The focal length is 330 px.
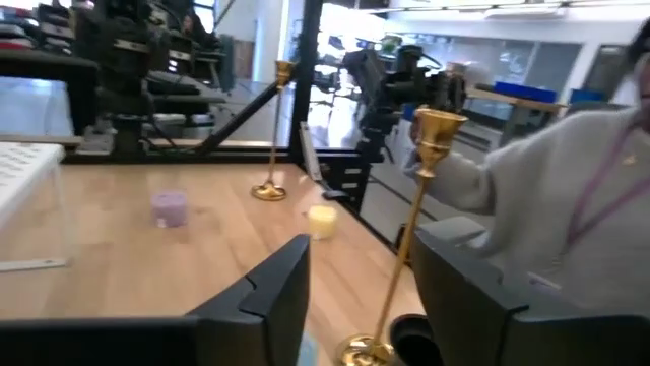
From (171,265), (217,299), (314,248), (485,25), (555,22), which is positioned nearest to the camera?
(217,299)

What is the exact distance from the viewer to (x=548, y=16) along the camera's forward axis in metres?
3.090

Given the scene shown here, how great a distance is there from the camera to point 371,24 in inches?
149.73

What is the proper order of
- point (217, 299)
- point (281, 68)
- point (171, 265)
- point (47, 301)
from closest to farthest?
point (217, 299)
point (47, 301)
point (171, 265)
point (281, 68)

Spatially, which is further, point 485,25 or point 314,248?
point 485,25

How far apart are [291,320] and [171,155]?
2.288 feet

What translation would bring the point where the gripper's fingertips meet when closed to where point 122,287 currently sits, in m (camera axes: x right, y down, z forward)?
(-0.231, 0.089, 0.240)

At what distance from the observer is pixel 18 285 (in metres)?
0.331

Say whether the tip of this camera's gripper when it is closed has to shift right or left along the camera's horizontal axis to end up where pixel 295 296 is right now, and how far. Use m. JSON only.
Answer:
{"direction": "left", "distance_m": 0.018}

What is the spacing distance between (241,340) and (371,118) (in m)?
0.881

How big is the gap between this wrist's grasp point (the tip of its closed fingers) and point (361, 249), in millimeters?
399

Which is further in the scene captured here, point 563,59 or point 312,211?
point 563,59

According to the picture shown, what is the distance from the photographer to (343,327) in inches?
13.67

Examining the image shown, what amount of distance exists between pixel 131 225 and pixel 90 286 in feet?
0.424

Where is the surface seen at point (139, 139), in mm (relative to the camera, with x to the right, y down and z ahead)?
(-382, -94, 663)

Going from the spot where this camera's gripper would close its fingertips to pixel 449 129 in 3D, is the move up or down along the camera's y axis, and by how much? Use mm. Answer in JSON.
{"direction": "up", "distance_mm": 58}

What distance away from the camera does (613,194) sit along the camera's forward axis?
47.2 cm

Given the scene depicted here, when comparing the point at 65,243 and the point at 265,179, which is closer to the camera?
the point at 65,243

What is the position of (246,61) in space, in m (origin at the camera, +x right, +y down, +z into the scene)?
(-0.976, -1.492, 3.923)

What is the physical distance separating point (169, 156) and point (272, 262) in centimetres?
68.9

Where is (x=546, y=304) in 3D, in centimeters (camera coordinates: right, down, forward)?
(4.0, 2.2, 6.0)

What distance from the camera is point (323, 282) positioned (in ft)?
1.354

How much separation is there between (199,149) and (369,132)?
17.62 inches

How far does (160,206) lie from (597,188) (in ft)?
2.099

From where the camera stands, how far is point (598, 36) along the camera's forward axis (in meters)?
2.896

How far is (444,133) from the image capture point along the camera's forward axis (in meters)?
0.226

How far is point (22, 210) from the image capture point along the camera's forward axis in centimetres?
44.7
